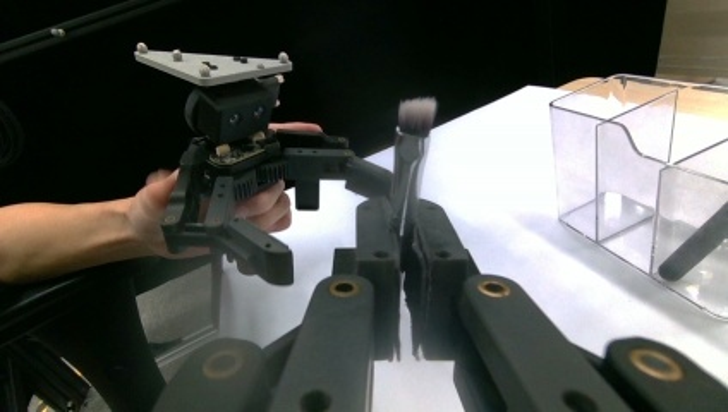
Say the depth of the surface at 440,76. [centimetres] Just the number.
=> 93.5
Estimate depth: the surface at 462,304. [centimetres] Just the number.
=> 7.2
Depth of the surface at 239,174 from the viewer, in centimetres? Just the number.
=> 23.6
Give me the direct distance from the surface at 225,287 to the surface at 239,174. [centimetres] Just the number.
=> 18.1
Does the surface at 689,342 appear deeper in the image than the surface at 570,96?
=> No
